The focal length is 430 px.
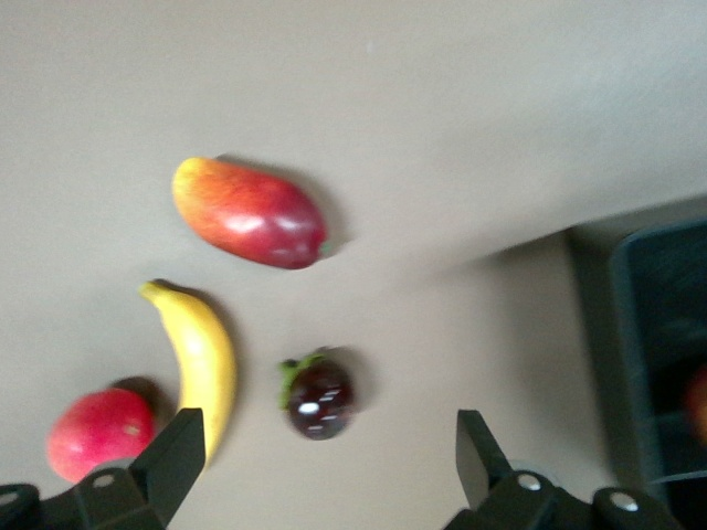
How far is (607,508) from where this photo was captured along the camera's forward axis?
9.4 cm

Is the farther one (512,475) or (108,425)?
(108,425)

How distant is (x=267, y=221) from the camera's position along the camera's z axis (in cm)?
28.9

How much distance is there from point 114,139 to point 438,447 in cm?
37.4

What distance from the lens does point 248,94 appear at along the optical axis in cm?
32.6

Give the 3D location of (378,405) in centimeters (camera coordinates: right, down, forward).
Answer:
(1.8, 11.6, 36.5)

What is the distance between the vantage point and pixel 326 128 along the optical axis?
324 millimetres

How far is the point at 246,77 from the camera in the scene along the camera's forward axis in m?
0.32

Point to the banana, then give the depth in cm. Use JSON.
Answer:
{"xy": [199, 356], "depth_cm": 34.2}

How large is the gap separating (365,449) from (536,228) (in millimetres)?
235

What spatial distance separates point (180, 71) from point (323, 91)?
11.4 cm

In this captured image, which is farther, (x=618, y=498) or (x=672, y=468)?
(x=672, y=468)

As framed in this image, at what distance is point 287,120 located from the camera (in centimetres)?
32.6

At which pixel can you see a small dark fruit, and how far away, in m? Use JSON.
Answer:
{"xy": [318, 395], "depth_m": 0.318}

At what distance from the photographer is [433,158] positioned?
0.32 metres

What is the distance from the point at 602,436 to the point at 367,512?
0.699 feet

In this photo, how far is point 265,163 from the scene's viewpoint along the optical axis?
33.5 cm

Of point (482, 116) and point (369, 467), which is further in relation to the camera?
point (369, 467)

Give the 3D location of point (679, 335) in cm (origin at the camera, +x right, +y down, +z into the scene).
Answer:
(24.3, 4.9, 31.9)
